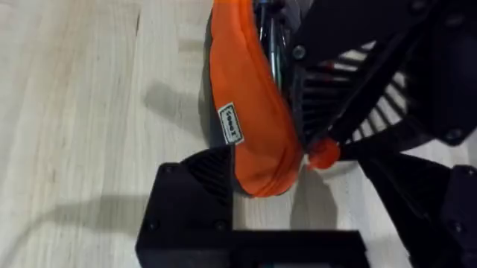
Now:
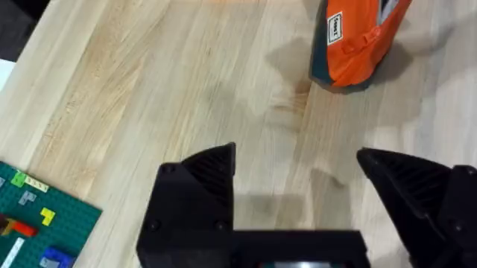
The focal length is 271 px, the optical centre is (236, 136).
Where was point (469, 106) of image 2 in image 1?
hidden
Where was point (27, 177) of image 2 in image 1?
out of view
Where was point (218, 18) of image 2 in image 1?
[58, 115]
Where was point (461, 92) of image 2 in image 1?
hidden
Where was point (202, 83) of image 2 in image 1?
[52, 232]
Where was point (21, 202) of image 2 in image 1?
out of view
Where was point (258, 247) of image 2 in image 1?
on the gripper
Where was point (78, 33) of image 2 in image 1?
out of view
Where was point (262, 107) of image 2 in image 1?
hidden
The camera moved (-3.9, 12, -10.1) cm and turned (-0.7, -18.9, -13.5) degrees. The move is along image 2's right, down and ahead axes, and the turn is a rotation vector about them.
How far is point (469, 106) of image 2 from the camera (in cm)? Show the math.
In image 1: hidden, so can't triangulate
Depth by eye ≈ 34.3 cm
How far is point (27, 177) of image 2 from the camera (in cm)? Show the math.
In image 1: out of view, so can't triangulate
Depth by eye ≈ 33.6 cm
